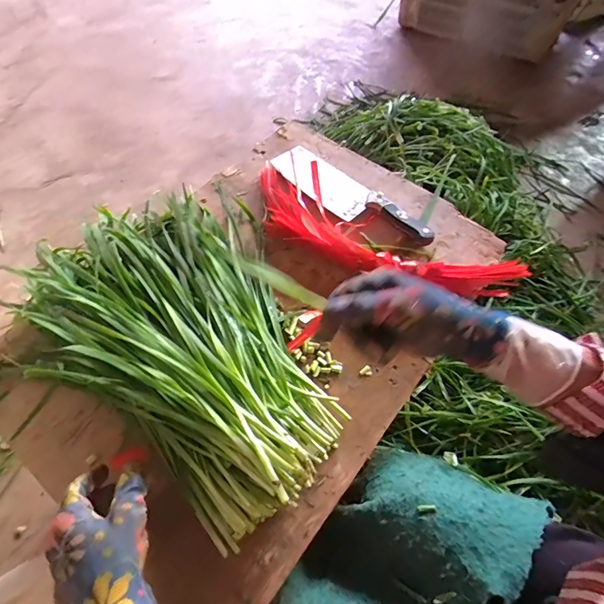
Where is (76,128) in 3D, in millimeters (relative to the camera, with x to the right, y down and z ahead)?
(-755, -582, 1281)

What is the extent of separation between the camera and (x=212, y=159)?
1138 mm

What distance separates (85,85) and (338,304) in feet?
5.092

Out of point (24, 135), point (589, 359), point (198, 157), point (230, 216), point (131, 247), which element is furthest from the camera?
point (24, 135)

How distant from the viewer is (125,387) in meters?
0.362

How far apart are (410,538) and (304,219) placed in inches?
16.04

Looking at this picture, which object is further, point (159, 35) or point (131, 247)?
point (159, 35)

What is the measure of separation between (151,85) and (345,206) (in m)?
1.170

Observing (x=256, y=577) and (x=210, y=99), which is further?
(x=210, y=99)

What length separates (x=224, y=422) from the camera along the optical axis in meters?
0.336

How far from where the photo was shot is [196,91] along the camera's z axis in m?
1.347

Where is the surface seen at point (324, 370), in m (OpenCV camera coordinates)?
(0.026, 0.082, 0.457)

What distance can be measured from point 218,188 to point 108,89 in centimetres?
108.9

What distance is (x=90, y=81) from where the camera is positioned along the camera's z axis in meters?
1.383

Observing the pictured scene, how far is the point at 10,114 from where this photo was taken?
1316mm

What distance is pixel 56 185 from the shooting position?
1.143m

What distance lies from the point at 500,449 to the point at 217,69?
5.353 feet

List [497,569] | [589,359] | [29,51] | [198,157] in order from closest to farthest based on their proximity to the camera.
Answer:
[589,359], [497,569], [198,157], [29,51]

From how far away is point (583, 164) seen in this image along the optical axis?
125.6cm

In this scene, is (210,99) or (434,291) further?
(210,99)

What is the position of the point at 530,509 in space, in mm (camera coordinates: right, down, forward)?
(243, 221, 406)

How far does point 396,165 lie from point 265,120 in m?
0.596

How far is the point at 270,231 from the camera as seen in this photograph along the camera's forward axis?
0.543 meters
